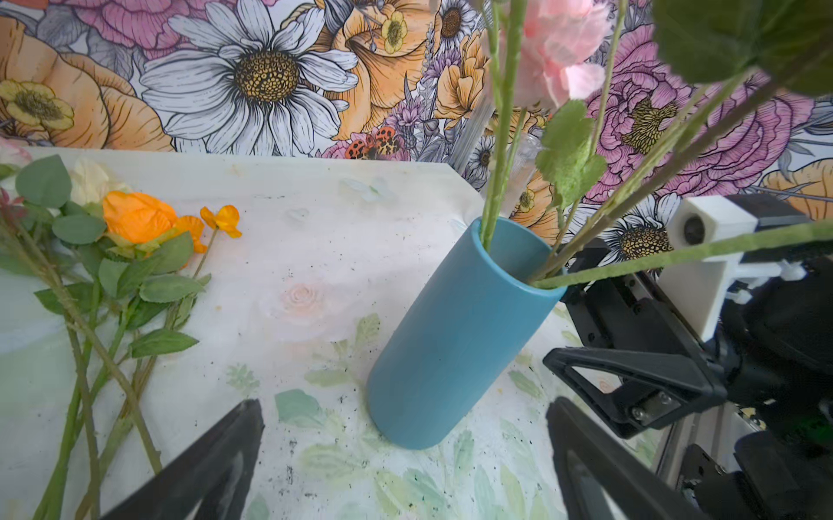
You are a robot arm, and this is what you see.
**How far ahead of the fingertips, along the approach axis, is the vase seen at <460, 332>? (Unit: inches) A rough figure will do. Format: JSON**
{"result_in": 3}

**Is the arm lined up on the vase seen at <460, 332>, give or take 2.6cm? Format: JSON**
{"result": false}

